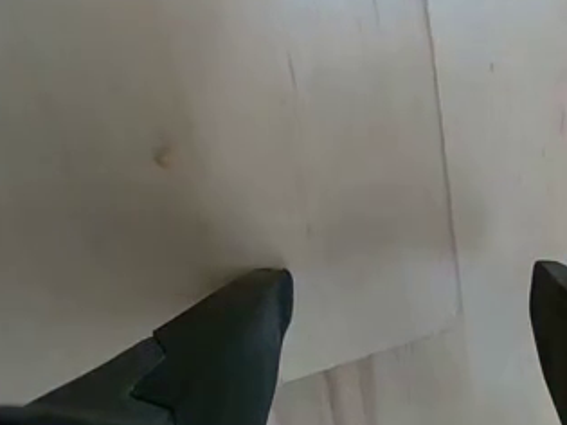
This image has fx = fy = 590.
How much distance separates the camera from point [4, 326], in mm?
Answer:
102 mm
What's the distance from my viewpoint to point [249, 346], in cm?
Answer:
8.4 cm
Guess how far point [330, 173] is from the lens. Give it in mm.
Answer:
102 mm
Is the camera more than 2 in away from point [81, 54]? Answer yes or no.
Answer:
yes
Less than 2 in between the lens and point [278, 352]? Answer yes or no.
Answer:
no
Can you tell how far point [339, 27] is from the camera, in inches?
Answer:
3.7 in
